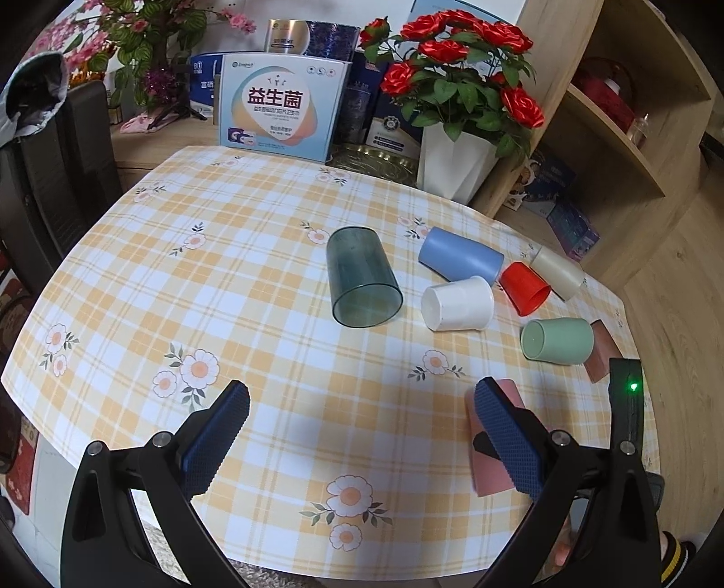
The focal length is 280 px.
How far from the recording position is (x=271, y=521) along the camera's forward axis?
16.2cm

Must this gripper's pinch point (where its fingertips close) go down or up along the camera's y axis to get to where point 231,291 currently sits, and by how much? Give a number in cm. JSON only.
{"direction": "up", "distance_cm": 4.5}

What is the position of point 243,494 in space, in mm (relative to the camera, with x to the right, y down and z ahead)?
(-94, 156, 169)

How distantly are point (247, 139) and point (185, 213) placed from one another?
0.308 m

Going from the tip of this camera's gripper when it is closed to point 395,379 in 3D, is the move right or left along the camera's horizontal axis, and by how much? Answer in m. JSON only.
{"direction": "right", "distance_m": 0.035}

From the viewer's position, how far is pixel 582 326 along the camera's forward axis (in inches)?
11.94

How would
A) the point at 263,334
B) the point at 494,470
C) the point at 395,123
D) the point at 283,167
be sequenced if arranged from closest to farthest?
the point at 494,470
the point at 263,334
the point at 283,167
the point at 395,123

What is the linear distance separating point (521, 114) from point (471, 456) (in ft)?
1.475

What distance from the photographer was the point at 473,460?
22.5 centimetres

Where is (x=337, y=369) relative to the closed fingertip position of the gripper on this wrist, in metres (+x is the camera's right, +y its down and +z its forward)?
(-0.022, 0.032, 0.131)

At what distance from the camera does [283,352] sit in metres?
0.257

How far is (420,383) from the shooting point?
0.273 meters

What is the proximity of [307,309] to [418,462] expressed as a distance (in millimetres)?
192

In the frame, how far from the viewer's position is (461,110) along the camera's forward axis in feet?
1.152

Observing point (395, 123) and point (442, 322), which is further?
point (395, 123)

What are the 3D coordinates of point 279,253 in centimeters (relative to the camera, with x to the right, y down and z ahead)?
(-10.0, -5.9, 33.2)

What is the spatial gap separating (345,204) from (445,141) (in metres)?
0.218

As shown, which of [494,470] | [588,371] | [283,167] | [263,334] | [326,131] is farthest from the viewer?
[326,131]

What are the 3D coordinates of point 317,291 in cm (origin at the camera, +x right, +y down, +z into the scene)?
(-4.8, -1.0, 31.2)

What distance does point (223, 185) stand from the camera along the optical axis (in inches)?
15.54

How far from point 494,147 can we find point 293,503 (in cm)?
56.8

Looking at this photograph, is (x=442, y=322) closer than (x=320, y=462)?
No

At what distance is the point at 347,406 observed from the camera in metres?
0.241

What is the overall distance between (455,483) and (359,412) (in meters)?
0.121

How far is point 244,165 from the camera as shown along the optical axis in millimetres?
445

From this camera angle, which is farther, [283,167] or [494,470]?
[283,167]

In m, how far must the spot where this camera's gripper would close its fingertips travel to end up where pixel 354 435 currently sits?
0.127
